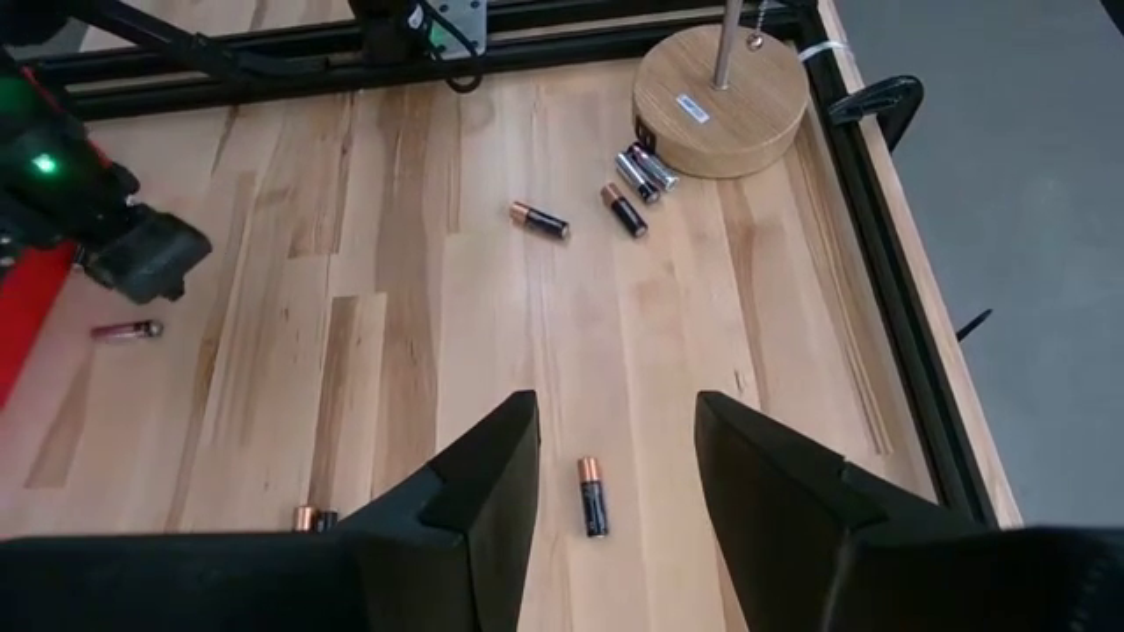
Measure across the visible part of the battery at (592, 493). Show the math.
Real size ≈ 5.0 cm
Edges: (587, 457), (598, 537)
Apparent size = sqrt((598 - 587)^2 + (537 - 457)^2) = 81 px
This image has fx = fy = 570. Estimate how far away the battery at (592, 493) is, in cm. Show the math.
Distance = focal length * real size / apparent size = 570 * 5.0 / 81 = 35.2 cm
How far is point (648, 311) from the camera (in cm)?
42.0
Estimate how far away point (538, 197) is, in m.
0.47
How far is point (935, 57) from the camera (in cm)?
161.1
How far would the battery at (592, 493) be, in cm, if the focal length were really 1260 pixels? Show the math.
Distance = focal length * real size / apparent size = 1260 * 5.0 / 81 = 77.8 cm
